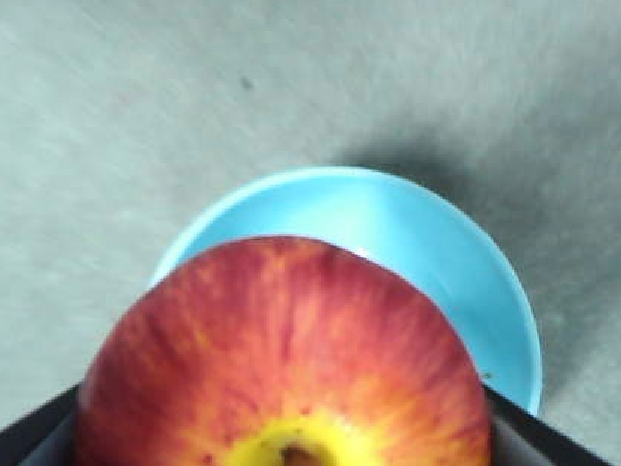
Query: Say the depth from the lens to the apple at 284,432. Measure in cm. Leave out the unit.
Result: 9.3
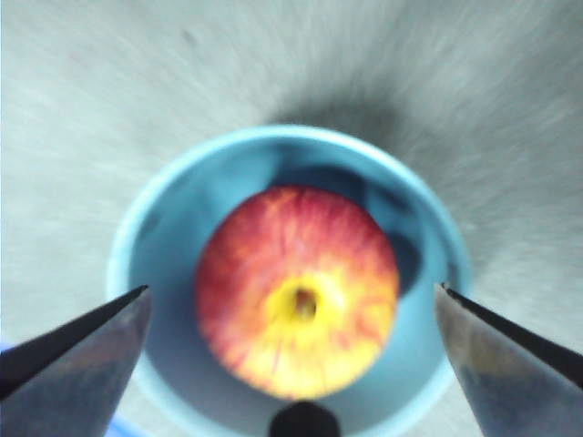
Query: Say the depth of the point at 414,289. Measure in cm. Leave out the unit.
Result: 16.7
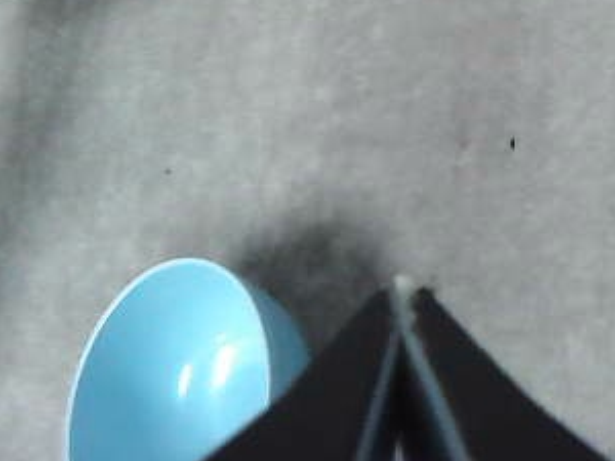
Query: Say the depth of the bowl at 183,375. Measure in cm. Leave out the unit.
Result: 45.3
